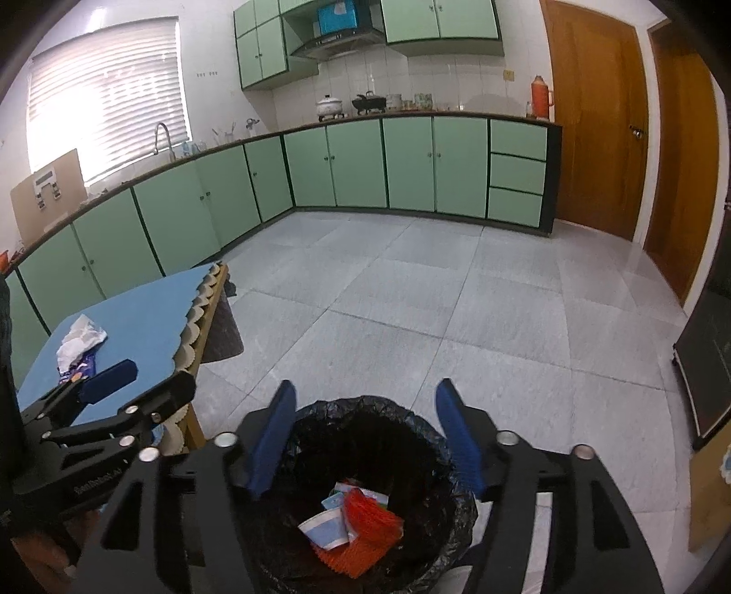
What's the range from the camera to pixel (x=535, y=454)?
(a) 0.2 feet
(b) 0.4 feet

a

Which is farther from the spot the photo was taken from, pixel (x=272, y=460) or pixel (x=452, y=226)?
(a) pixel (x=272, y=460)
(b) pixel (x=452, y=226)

b

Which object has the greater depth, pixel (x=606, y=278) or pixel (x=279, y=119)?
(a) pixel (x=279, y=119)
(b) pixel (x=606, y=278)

a

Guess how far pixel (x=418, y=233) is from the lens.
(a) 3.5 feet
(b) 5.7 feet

b

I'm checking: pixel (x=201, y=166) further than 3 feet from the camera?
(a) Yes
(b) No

a

